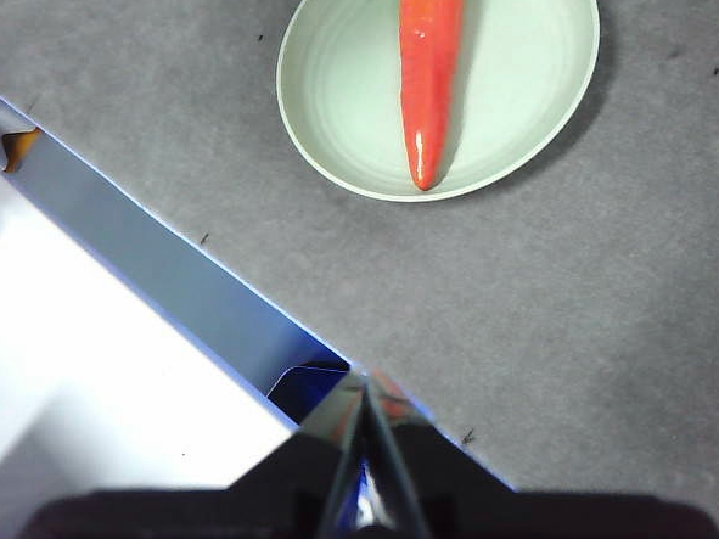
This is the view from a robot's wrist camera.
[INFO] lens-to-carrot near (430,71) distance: 33.1 cm
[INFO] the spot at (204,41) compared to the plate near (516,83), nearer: the plate near (516,83)
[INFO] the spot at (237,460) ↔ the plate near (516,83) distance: 29.0 cm
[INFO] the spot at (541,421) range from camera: 28.8 cm
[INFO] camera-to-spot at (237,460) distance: 34.3 cm
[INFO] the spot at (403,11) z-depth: 34.8 cm
